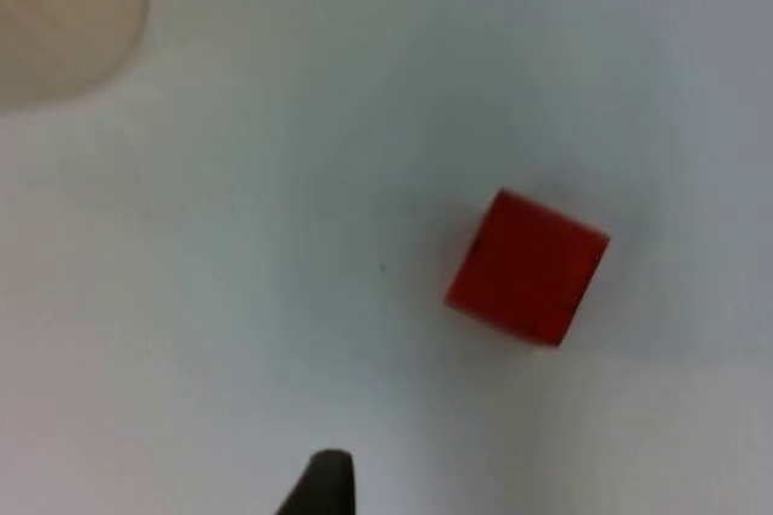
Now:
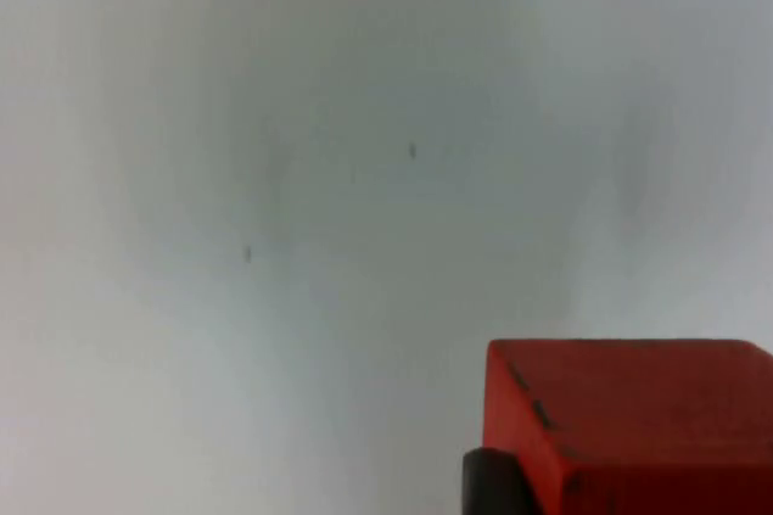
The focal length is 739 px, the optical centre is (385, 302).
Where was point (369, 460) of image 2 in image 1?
[450, 417]
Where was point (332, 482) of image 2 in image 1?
[424, 431]
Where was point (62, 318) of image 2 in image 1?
[266, 298]
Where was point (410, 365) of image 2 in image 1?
[482, 349]
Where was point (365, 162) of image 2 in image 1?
[460, 212]
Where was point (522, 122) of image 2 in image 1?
[560, 193]
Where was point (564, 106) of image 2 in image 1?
[587, 185]
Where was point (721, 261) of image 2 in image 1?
[701, 292]
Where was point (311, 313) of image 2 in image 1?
[418, 307]
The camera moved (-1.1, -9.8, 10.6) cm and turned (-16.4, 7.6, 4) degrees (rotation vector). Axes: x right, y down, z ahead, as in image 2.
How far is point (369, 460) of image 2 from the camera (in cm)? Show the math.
In image 1: (450, 417)
Lens distortion: small
Corrected for the turn = (450, 417) rotated by (16.4, -7.6, -4) degrees = (352, 202)
Parallax in y = 202 - 460 = -258 px
Pixels from centre = 202 - 302 = -100 px
Depth = (focal length · move down - pixels from centre · move ahead) / parallax = (739 · (-9.8) - (-100) · 10.6) / (-258) = (-7242.2 - (-1060)) / (-258) = -6182.2 / (-258) = 24.0 cm
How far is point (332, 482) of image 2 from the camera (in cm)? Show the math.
In image 1: (424, 431)
Lens distortion: small
Corrected for the turn = (424, 431) rotated by (16.4, -7.6, -4) degrees = (327, 218)
Parallax in y = 218 - 482 = -264 px
Pixels from centre = 218 - 302 = -84 px
Depth = (focal length · move down - pixels from centre · move ahead) / parallax = (739 · (-9.8) - (-84) · 10.6) / (-264) = (-7242.2 - (-890.4)) / (-264) = -6351.8 / (-264) = 24.1 cm
